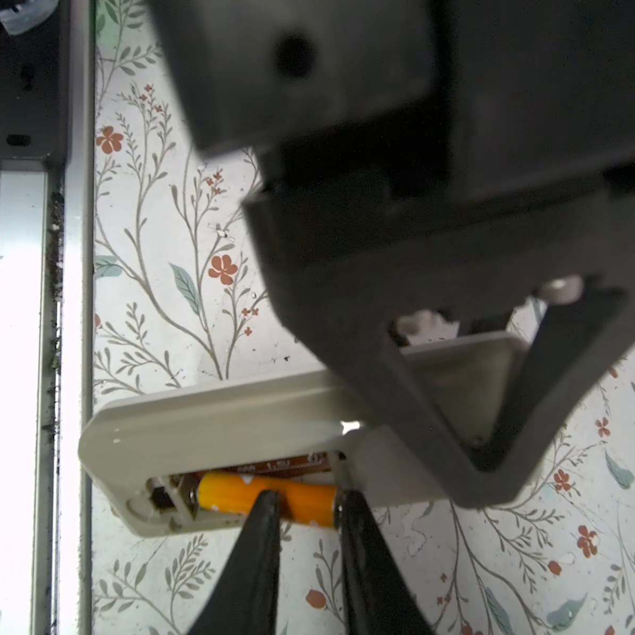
Input: how far do my fingers have to go to hit the orange battery @ (302, 498), each way
Give it in mm. Leave out the unit. Positive means right and down and forward.
Output: (-1, -1, +3)
